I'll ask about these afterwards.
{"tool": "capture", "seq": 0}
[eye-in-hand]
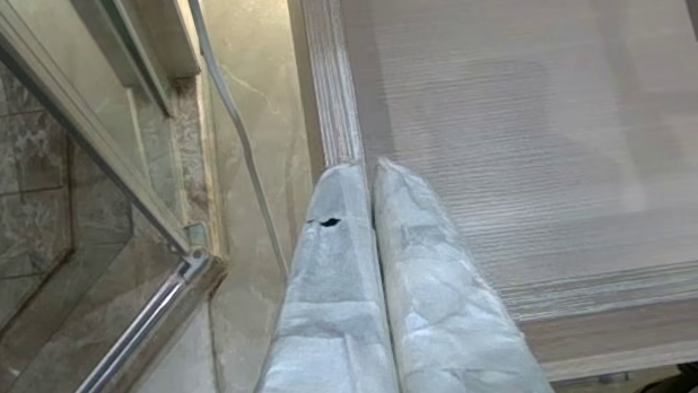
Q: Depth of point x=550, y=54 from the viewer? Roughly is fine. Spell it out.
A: forty-two centimetres
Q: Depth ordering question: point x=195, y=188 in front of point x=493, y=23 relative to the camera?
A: no
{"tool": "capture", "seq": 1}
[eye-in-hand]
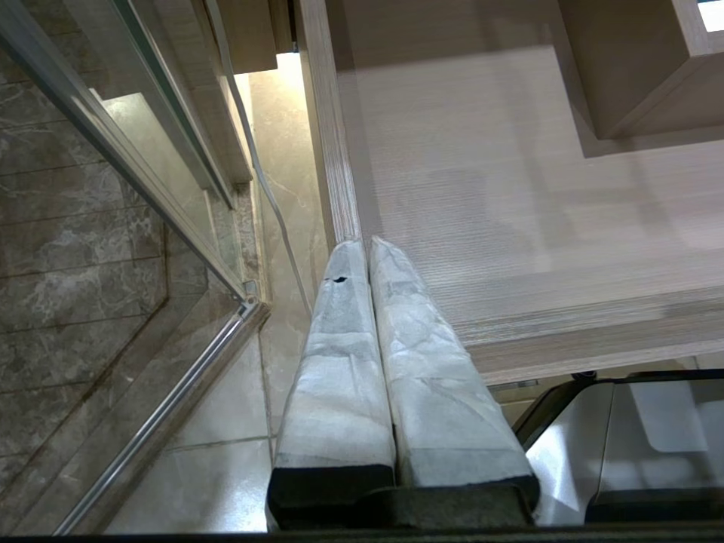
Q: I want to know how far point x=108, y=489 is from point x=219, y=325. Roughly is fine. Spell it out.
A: twenty-one centimetres
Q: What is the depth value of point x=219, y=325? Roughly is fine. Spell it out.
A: fifty-five centimetres
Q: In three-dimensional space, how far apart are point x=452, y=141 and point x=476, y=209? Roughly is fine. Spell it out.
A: six centimetres
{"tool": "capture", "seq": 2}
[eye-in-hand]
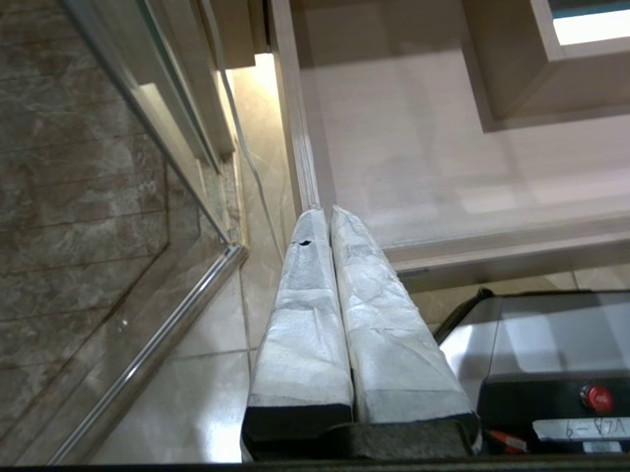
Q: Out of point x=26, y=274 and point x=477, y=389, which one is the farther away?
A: point x=26, y=274
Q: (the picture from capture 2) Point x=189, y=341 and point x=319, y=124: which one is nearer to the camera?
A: point x=319, y=124
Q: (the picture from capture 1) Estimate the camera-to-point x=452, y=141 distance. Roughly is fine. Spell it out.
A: forty-two centimetres
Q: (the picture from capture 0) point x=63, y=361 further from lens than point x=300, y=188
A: no
